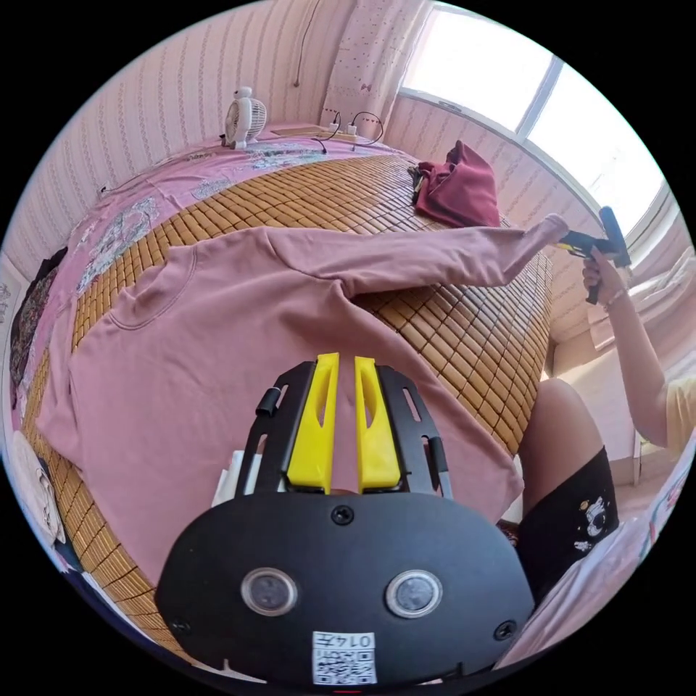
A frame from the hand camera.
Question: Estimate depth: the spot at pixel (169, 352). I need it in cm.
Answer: I'd estimate 18.6 centimetres.

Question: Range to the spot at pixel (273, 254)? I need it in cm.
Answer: About 26.8 centimetres.

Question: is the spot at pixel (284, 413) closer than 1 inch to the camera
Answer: no

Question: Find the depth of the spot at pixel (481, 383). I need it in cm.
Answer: It's roughly 27.2 centimetres from the lens.

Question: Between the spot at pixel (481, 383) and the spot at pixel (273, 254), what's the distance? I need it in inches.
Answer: Roughly 14.4 inches in a straight line.

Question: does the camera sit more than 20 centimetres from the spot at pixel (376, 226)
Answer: yes

